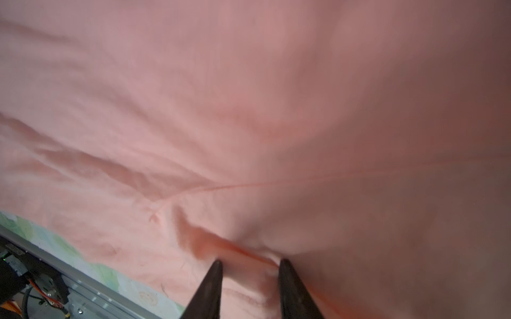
**Question:** If you kept only the pixel columns with index above width / 2, would the aluminium rail at (x=82, y=284) still be visible?
**Answer:** No.

**Question:** With x growing to the right, is centre_x minus the aluminium rail at (x=82, y=284)'s x greater than zero?
**Answer:** Yes.

